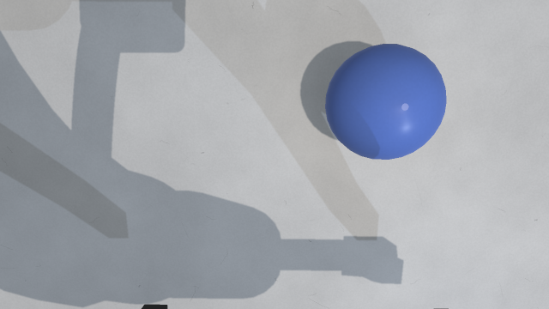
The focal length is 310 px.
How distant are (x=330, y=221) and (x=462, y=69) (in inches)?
3.55

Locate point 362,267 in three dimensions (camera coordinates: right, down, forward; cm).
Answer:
(4.4, 5.7, 15.7)

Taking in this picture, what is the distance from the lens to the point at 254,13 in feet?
0.43

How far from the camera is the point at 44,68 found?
0.14 meters

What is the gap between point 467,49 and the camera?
0.440ft

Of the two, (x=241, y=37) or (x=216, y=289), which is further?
(x=216, y=289)

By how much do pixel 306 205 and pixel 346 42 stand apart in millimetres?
76

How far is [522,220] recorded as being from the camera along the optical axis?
0.15m

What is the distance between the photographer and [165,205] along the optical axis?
150 mm

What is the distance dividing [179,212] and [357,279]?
0.10 m

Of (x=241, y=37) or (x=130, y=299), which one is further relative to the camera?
(x=130, y=299)

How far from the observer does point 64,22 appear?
13.3 cm

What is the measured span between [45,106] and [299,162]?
118mm

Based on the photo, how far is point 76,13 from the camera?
13.2 centimetres

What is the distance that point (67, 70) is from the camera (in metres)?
0.14

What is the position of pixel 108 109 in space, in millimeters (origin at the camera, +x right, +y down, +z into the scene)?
(-75, -20, 141)

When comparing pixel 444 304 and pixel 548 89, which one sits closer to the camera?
pixel 548 89

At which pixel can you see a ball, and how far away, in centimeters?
(385, 101), 9.8 centimeters
